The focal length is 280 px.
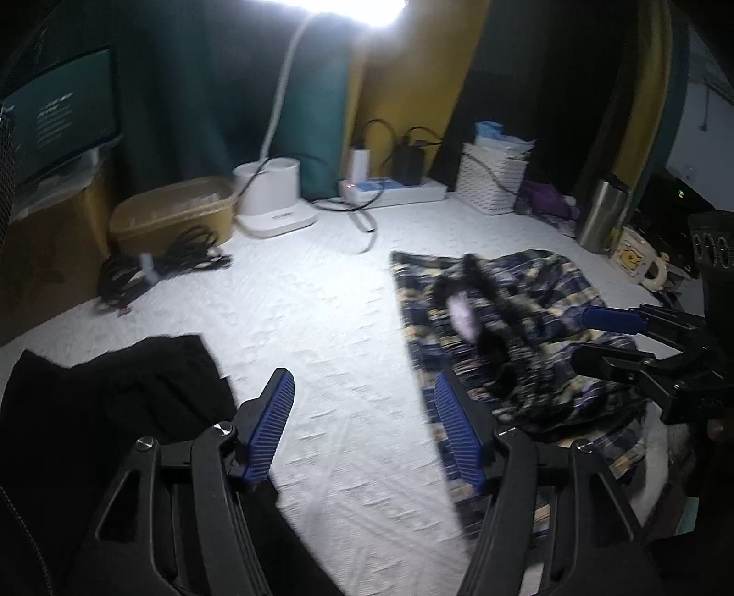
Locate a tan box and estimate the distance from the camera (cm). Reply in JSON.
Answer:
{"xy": [175, 216], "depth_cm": 23.3}

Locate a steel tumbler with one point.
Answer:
(601, 211)

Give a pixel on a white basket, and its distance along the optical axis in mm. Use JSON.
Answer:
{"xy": [491, 184], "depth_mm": 427}

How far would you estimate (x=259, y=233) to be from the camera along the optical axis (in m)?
0.315

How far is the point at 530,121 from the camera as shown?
0.495 metres

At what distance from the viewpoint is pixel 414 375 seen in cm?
20.5

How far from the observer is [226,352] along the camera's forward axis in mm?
195

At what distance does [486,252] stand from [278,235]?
276mm

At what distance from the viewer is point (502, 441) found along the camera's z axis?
67mm

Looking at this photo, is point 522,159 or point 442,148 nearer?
point 522,159

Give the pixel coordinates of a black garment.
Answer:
(110,413)

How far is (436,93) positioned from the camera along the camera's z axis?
356 mm

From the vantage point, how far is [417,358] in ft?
0.686

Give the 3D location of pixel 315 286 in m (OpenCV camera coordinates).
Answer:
(-0.048, -0.016, 0.266)

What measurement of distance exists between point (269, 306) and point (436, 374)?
0.151 metres

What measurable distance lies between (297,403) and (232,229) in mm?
245

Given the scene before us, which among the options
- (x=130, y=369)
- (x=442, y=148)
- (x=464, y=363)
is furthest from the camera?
(x=442, y=148)

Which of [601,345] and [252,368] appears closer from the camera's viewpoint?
[601,345]

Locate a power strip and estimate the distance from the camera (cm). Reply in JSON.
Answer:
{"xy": [395, 188], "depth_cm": 42.6}

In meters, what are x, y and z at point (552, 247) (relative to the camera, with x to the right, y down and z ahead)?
(0.330, -0.097, 0.412)

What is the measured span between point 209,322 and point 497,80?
25.70 inches

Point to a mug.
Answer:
[638,262]

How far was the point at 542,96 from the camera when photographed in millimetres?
452
